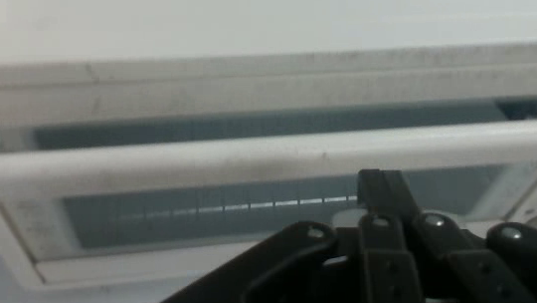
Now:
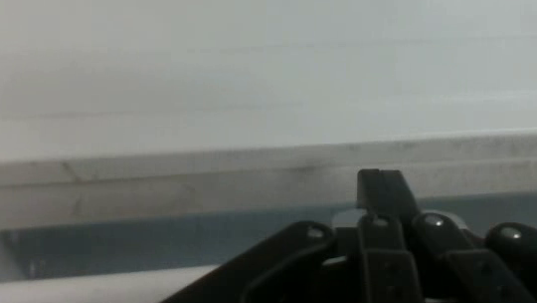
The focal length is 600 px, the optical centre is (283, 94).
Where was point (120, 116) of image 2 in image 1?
[129, 31]
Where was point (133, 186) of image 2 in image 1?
[140, 87]
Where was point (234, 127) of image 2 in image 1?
[218, 39]
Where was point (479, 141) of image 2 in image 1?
[412, 51]
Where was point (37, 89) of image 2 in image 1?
[63, 11]
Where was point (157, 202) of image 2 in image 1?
[159, 102]
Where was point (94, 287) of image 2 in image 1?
[113, 155]
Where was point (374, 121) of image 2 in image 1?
[329, 35]
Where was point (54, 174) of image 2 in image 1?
[79, 75]
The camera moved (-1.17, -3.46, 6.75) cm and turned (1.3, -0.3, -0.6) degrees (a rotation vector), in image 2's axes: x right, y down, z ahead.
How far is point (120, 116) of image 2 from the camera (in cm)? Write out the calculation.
Match in image 1: (129, 31)
Lens distortion: small
With the camera's turn undone = (129, 31) rotated by (-1.3, 0.3, 0.6) degrees = (133, 43)
Disparity in y = 43 − 116 = -73 px
Pixels from centre = 43 − 94 = -51 px
Depth = (focal length × move down − pixels from centre × move ahead) ÷ disparity = (600 × (-3.46) − (-51) × 6.75) ÷ (-73) = (-2076 − (-344.25)) ÷ (-73) = -1731.75 ÷ (-73) = 23.7 cm
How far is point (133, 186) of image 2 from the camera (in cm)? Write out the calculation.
Match in image 1: (140, 87)
Lens distortion: small
With the camera's turn undone = (140, 87) rotated by (-1.3, 0.3, 0.6) degrees = (143, 99)
Disparity in y = 99 − 186 = -87 px
Pixels from centre = 99 − 94 = 5 px
Depth = (focal length × move down − pixels from centre × move ahead) ÷ disparity = (600 × (-3.46) − 5 × 6.75) ÷ (-87) = (-2076 − 33.75) ÷ (-87) = -2109.75 ÷ (-87) = 24.2 cm
